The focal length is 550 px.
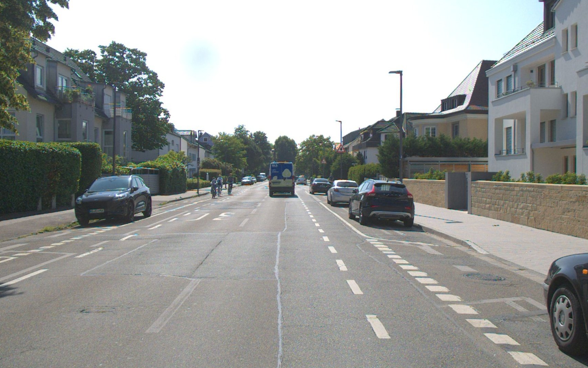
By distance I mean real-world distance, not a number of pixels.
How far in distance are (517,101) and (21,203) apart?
77.4 feet

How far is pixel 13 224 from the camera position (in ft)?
63.0

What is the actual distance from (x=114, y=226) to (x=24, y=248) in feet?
18.5

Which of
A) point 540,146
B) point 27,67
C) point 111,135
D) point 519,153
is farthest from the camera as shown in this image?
point 111,135

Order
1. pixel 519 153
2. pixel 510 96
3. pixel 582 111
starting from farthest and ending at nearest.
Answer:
pixel 519 153 → pixel 510 96 → pixel 582 111

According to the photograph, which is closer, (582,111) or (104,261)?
(104,261)

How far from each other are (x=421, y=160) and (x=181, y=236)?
25.6 m

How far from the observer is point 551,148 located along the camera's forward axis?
26.6 m

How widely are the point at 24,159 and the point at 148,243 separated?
37.7 ft

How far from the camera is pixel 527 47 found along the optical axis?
31.7 metres

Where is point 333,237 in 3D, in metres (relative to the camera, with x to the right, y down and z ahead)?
(1.00, 1.30, 14.12)

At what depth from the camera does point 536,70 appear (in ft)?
99.9

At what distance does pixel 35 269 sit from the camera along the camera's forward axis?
9812 millimetres

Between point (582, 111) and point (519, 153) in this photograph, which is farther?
point (519, 153)

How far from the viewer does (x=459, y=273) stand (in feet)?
30.1

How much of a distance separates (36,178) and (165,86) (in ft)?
126

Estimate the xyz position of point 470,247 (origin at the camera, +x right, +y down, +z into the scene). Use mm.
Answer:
(4193, 1451, 13122)

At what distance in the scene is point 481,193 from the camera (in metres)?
21.0

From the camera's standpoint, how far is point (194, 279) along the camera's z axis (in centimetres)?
849

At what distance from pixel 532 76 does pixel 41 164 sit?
84.5 feet

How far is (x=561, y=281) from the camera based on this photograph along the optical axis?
5.38 metres

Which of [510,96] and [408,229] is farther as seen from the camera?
[510,96]

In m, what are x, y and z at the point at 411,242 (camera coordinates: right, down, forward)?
(2.88, 1.37, 13.54)
